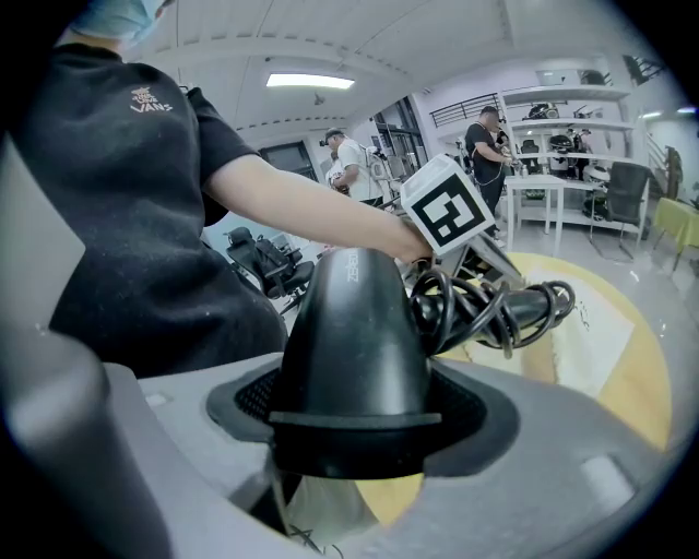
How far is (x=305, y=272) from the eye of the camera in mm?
1466

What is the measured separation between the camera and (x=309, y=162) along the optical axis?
10.526 ft

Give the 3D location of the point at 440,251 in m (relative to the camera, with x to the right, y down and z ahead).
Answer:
(0.083, -0.022, 0.149)

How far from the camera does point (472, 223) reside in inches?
4.86

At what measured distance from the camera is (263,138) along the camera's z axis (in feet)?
7.565

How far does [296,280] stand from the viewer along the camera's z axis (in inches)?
55.94

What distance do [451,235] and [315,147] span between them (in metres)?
4.091

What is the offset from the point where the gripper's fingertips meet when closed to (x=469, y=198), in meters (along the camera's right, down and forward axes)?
(0.103, -0.117, 0.009)

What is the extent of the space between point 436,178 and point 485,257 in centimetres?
9.6

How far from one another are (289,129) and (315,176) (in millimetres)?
1135

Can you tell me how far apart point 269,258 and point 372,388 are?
5.225 feet

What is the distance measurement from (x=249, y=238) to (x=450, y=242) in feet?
5.709

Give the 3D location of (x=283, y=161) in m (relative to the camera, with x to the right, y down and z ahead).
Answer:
(-1.490, -2.368, 2.877)

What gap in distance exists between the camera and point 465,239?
0.434 feet

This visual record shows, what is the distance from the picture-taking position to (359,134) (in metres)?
3.448

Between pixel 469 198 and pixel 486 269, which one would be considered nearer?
pixel 469 198

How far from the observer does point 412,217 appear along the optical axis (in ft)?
0.480

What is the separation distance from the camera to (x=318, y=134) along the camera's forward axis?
2.967 m

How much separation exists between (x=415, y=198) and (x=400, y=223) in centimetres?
5.1

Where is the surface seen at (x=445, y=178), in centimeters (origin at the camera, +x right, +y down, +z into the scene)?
(7.5, -8.0, 11.6)

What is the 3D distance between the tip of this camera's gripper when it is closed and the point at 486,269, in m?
0.175
